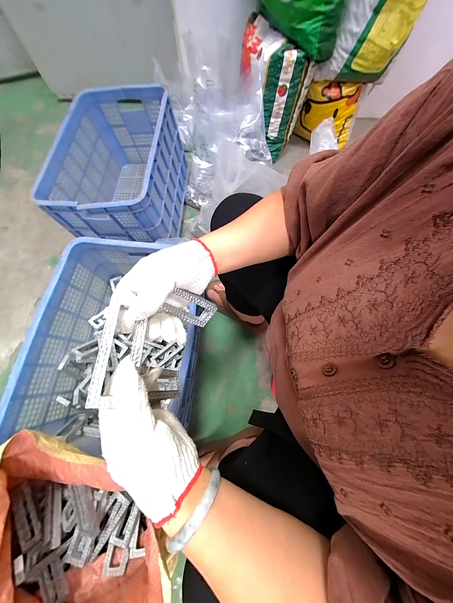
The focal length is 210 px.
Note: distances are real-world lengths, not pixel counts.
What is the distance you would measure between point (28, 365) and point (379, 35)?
1.476 m

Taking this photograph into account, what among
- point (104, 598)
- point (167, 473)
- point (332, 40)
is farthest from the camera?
point (332, 40)

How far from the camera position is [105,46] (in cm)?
91.8

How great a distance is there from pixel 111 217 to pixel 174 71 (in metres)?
0.871

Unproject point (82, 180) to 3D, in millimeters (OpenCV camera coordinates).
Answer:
(-527, -444, 753)

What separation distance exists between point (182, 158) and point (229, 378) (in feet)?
2.914

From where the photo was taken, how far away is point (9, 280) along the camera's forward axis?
31.12 inches

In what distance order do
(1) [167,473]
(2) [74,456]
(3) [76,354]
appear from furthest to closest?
1. (3) [76,354]
2. (2) [74,456]
3. (1) [167,473]

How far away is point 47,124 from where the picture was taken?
1.148 meters

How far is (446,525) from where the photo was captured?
0.365ft

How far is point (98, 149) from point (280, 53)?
0.734m

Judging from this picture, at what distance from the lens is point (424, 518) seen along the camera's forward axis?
0.119m

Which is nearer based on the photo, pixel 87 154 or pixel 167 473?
pixel 167 473

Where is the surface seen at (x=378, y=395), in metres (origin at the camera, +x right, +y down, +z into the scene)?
(0.114, 0.070, 0.154)

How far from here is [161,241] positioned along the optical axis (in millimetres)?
703

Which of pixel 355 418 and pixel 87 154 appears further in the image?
pixel 87 154

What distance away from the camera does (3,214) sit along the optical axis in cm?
88.3

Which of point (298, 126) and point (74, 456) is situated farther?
point (298, 126)

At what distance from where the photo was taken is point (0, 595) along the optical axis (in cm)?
29.1

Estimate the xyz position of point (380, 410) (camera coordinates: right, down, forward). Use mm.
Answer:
(111, 79, 149)

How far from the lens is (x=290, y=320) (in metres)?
0.246

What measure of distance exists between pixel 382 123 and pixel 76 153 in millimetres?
920

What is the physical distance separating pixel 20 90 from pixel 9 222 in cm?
74.5
